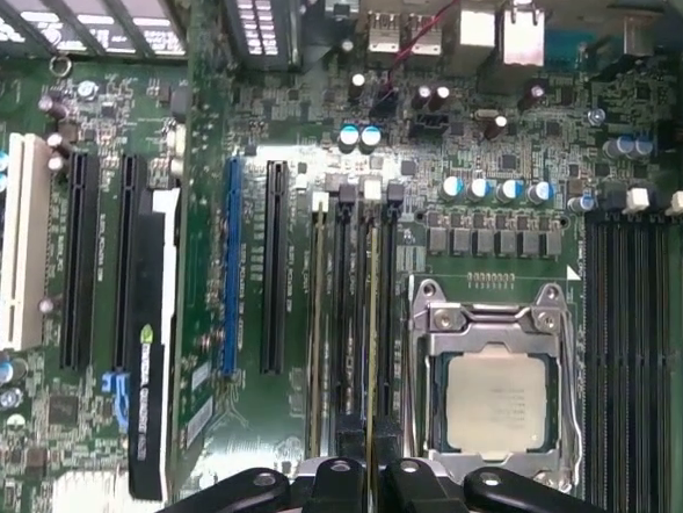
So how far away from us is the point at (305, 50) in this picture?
20.7 cm
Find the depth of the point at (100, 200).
19.6 cm
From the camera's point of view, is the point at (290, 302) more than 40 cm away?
nope
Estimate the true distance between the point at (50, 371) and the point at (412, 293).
15.8 cm
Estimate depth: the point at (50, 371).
19.1 cm
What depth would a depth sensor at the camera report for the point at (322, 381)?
19.7 cm
